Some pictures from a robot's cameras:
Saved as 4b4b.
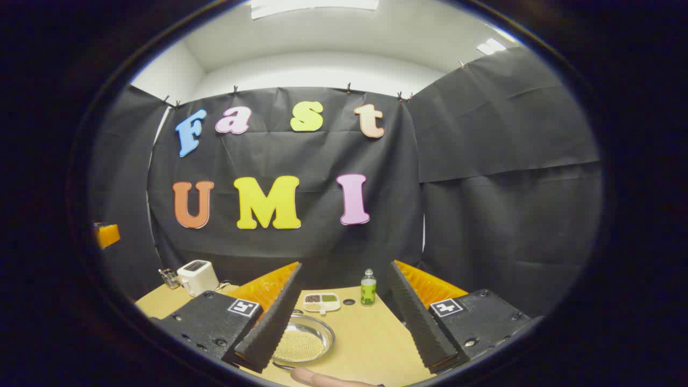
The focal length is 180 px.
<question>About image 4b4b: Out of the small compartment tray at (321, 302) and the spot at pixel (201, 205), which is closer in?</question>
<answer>Looks like the small compartment tray at (321, 302).</answer>
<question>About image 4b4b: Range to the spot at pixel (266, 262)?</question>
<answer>The spot at pixel (266, 262) sits about 32.7 inches away.</answer>
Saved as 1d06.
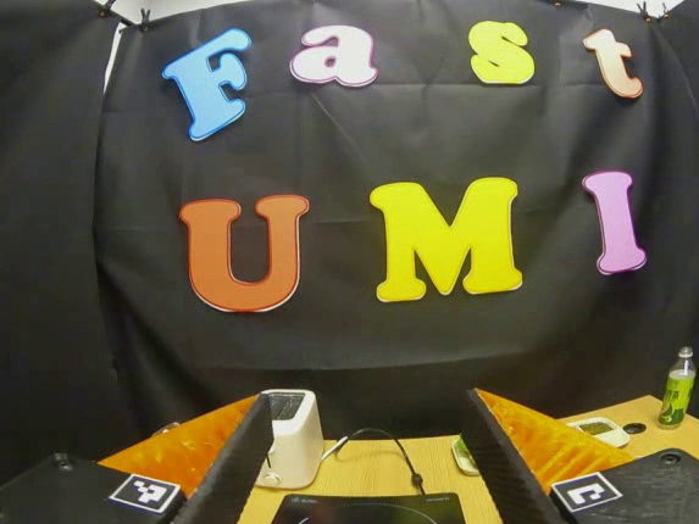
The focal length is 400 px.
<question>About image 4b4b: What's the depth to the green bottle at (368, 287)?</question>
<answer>Estimated at 23.3 inches.</answer>
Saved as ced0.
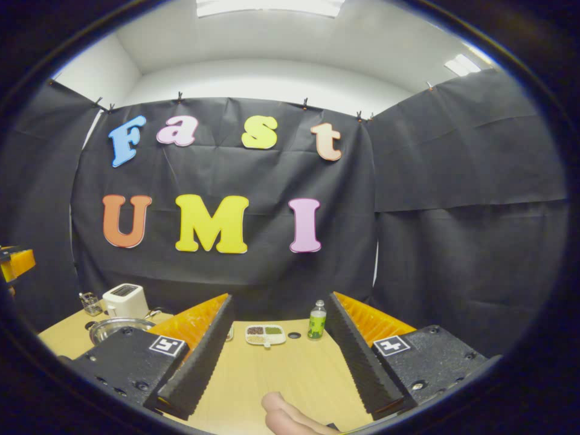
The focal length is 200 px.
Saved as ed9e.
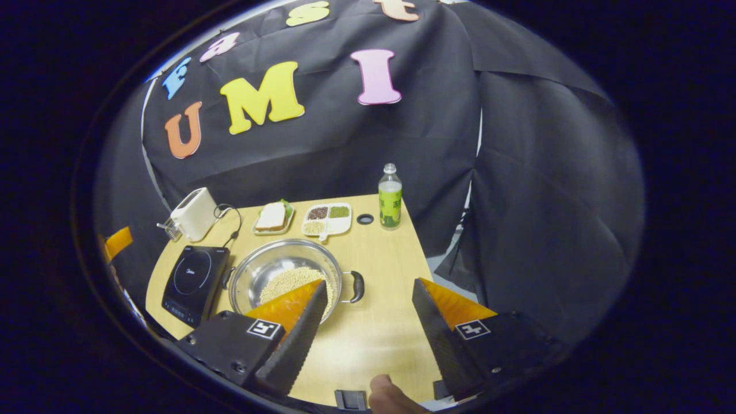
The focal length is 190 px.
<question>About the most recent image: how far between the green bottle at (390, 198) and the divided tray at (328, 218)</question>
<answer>Best guess: 9.3 inches.</answer>
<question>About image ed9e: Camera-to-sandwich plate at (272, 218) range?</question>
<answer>Close to 23.1 inches.</answer>
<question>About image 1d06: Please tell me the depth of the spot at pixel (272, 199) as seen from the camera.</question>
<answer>About 36.2 inches.</answer>
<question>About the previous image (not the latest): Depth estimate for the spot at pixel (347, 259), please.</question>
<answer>The camera is 43.3 inches from the spot at pixel (347, 259).</answer>
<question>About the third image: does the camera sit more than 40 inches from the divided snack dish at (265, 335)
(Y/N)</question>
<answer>N.</answer>
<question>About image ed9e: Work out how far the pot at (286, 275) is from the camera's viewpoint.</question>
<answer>The pot at (286, 275) sits about 16.4 inches away.</answer>
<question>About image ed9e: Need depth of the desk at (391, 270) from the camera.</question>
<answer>Estimated at 16.8 inches.</answer>
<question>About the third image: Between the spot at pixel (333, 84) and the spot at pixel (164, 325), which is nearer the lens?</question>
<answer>Should be the spot at pixel (164, 325).</answer>
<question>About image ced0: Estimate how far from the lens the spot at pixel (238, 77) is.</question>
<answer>Roughly 40.1 inches from the viewpoint.</answer>
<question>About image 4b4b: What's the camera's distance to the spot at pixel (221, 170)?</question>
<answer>Around 31.2 inches.</answer>
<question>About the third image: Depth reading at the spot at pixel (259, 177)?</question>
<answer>Around 39.0 inches.</answer>
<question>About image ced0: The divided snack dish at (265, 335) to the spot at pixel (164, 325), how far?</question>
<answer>Looks like 28.9 inches.</answer>
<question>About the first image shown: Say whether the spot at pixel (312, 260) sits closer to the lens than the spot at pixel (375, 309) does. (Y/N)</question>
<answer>N.</answer>
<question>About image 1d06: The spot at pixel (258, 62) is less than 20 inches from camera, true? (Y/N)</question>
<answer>N.</answer>
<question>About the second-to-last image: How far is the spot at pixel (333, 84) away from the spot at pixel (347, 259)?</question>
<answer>60.8 inches</answer>
